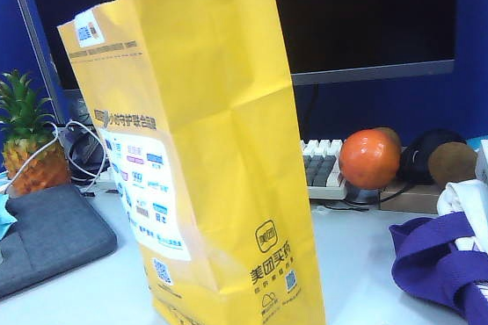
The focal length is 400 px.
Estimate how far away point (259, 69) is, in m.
0.25
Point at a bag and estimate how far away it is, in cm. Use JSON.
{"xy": [212, 172], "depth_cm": 24.0}
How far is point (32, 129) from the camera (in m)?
0.69
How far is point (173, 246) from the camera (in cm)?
27.3
